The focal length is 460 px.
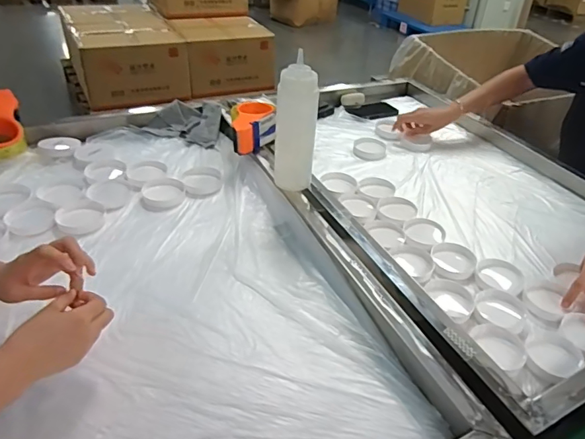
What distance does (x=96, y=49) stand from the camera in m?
2.422

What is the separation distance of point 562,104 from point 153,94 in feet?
7.286

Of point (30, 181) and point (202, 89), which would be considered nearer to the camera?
point (30, 181)

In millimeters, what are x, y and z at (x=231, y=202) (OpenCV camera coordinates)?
(-115, -32, 892)

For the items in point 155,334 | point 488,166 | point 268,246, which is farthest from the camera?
point 488,166

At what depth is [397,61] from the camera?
5.026 feet

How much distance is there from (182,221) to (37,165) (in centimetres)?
36.2

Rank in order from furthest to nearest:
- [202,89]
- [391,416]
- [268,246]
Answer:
[202,89], [268,246], [391,416]

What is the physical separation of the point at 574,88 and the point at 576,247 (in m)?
0.548

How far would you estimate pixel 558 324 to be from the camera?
66.1 centimetres

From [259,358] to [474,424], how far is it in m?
0.274

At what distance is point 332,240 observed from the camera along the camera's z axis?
0.761 metres

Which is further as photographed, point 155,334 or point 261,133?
point 261,133

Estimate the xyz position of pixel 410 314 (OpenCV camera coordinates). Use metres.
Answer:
(0.167, 0.133, 0.632)

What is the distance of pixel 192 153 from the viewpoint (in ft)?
3.409

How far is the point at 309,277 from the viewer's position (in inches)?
28.76

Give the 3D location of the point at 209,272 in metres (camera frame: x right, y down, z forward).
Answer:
(-0.129, 0.083, 0.737)

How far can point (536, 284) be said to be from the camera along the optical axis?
734 millimetres

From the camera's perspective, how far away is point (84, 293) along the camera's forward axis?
58.8 centimetres

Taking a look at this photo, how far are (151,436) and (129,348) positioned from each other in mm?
135

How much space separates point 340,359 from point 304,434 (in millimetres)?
112

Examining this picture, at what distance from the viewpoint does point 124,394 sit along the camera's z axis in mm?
568
